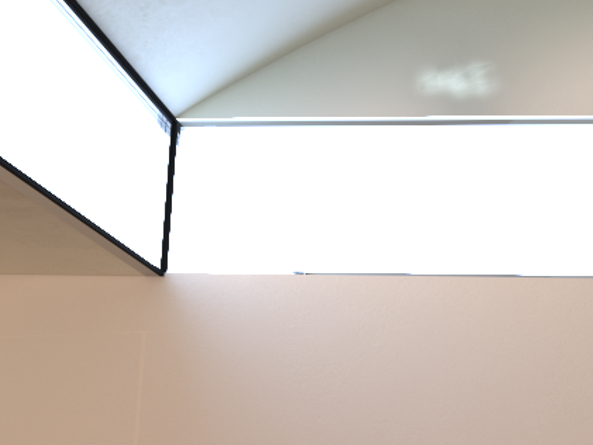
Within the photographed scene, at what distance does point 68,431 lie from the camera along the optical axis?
14.9 ft

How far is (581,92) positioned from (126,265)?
5.72 ft

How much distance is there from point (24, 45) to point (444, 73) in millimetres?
1712

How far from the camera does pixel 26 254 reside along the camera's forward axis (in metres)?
4.37

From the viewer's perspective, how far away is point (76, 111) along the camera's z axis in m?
3.93

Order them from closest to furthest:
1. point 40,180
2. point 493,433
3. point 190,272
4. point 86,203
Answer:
point 40,180 → point 86,203 → point 493,433 → point 190,272

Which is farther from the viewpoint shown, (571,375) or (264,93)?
(264,93)

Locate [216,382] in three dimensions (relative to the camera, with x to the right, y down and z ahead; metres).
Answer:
(-0.29, 0.58, 4.49)

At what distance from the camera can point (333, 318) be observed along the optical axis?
448cm

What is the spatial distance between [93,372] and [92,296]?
0.94 feet

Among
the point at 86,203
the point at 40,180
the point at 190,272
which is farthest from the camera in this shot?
the point at 190,272

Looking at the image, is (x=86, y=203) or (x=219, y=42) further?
(x=219, y=42)

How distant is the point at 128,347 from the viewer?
458 centimetres

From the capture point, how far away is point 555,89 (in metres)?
4.58

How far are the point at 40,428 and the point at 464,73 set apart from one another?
6.66 ft

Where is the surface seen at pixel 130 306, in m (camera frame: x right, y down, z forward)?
(-0.61, 0.31, 4.63)

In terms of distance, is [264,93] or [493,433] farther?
[264,93]

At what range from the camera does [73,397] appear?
15.0ft

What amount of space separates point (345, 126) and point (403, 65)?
307 mm

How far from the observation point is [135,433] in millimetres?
4496

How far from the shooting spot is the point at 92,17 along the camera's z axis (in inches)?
155

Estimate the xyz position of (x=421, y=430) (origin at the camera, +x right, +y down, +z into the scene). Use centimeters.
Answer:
(44, 72, 431)

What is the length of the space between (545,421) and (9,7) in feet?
7.21
